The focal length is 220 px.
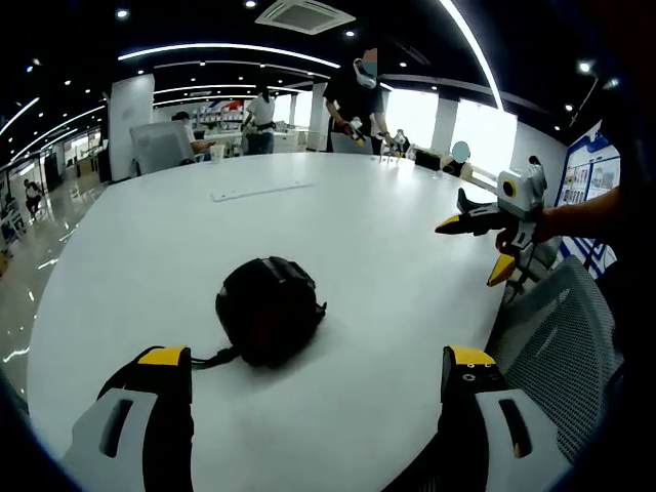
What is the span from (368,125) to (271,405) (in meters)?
1.744

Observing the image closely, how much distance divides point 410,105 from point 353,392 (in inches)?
252.26

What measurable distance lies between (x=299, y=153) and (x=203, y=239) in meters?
1.062

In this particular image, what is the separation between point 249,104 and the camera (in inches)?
85.59

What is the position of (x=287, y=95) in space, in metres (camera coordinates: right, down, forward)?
(-1.116, -4.747, 5.355)

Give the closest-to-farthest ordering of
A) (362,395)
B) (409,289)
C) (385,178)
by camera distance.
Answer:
(362,395)
(409,289)
(385,178)

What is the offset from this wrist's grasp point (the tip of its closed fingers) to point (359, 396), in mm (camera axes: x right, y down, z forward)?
(29, 74, 47)

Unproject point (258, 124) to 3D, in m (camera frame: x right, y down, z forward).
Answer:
(-0.817, -1.581, 2.306)

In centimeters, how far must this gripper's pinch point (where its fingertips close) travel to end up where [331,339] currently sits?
10.4

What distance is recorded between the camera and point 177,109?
13.527 feet

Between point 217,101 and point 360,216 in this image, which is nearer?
point 360,216

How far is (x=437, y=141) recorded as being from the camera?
14.844 ft

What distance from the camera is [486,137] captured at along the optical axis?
11.580 feet

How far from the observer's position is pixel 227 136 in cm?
259.5

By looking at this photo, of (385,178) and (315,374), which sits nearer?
(315,374)

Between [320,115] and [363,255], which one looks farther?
[320,115]

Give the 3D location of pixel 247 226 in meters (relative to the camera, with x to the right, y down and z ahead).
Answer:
(-0.146, -0.047, 0.395)

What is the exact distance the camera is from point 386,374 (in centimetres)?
18.2

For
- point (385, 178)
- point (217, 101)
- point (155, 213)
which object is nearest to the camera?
point (155, 213)

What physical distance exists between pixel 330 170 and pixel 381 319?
76.0 cm

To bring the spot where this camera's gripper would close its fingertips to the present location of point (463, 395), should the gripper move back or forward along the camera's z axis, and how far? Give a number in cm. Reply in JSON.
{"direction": "back", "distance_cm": 5.6}

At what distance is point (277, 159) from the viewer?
3.270ft

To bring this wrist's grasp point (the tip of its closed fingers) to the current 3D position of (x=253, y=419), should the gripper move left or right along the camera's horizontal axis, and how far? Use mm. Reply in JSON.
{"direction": "left", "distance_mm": 62}

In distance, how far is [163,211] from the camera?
41.9 cm

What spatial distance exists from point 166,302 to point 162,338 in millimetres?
57

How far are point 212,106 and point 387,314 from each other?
22.564 feet

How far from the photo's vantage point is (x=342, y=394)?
0.163m
